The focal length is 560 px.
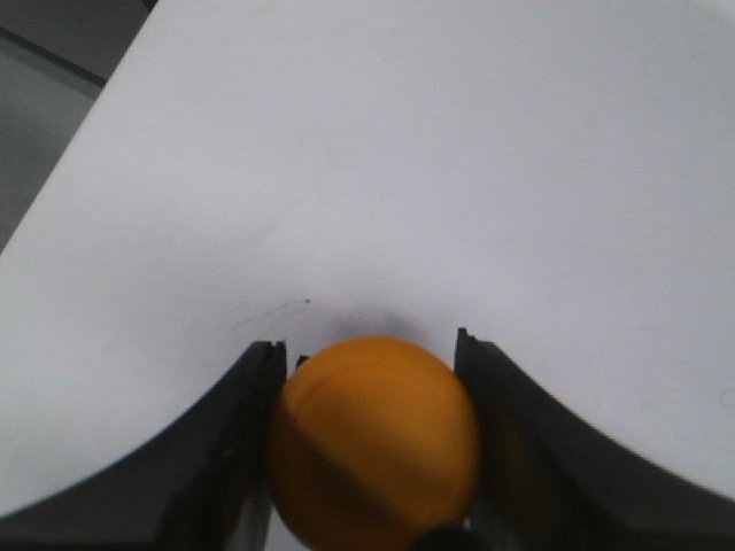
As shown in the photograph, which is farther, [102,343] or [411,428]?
[102,343]

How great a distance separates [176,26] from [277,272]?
9.0cm

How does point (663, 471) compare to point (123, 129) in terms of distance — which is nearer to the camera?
point (663, 471)

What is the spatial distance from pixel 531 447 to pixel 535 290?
103 millimetres

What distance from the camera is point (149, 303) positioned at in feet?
0.57

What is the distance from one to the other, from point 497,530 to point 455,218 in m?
0.11

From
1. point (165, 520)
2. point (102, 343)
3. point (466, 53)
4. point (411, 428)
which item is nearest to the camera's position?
point (165, 520)

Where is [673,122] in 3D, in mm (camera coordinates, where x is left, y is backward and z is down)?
(-105, -195, -44)

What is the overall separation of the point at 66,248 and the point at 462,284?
4.88 inches

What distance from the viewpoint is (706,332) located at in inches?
7.19

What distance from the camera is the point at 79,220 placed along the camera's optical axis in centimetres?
17.7

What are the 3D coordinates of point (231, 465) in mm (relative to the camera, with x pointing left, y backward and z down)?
(20, -82, 31)

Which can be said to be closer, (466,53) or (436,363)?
(436,363)

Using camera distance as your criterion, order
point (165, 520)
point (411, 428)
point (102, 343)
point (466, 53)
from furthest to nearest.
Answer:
1. point (466, 53)
2. point (102, 343)
3. point (411, 428)
4. point (165, 520)

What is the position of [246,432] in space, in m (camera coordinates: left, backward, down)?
(0.020, -0.091, 0.029)

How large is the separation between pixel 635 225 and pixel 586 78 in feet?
0.18

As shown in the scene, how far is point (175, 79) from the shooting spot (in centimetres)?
18.7

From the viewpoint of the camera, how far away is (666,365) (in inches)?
7.08

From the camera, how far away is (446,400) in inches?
4.11

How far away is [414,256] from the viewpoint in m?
0.18

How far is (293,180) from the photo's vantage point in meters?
0.18

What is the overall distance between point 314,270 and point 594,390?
3.76 inches

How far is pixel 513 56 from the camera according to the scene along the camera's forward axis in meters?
0.20
